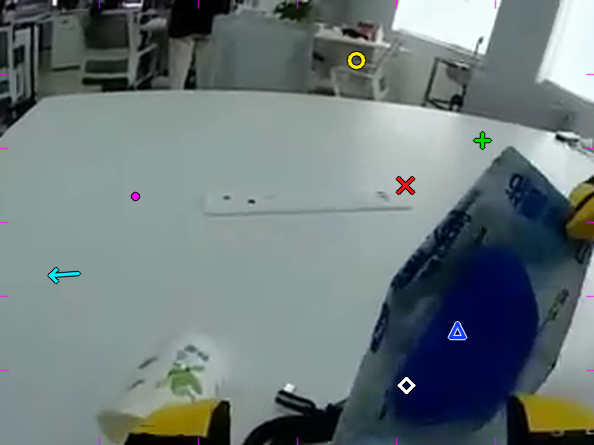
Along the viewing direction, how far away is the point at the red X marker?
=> 0.606 metres
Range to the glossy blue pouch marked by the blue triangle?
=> 0.189 metres
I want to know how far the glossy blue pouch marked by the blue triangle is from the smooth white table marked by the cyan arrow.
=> 0.376 metres
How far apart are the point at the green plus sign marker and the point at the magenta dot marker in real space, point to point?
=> 0.886 metres
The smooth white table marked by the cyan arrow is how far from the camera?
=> 0.334 metres
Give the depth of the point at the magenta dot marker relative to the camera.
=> 0.477 metres
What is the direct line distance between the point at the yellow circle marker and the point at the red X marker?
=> 3.077 metres
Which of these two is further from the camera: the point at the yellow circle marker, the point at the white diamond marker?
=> the point at the yellow circle marker
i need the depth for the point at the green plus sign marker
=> 0.950 metres
